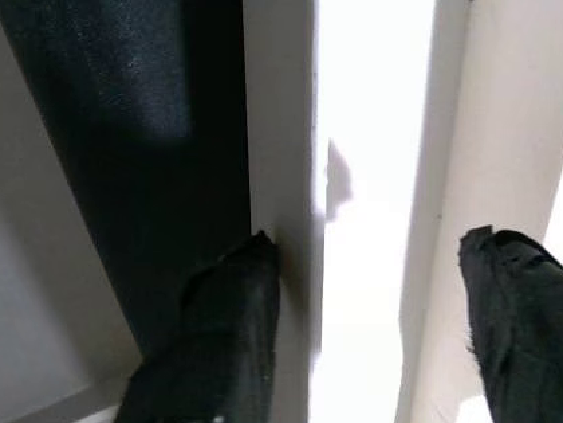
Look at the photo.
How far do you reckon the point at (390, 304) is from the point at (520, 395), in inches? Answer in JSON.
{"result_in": 3.2}

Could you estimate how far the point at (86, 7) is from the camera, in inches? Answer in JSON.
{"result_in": 4.3}

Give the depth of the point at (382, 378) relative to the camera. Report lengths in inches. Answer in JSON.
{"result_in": 6.3}

